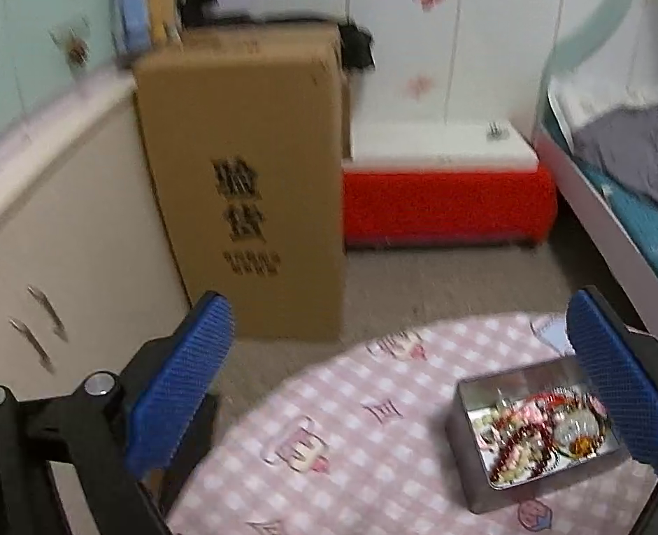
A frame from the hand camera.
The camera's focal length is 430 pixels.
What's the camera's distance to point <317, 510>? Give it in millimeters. 294 millimeters.
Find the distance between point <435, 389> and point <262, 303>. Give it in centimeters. 87.1 centimeters.
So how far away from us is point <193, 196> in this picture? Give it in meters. 0.974 meters.
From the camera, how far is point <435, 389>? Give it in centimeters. 36.9 centimeters.
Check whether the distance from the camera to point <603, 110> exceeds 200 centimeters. No.
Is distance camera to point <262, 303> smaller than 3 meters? Yes.
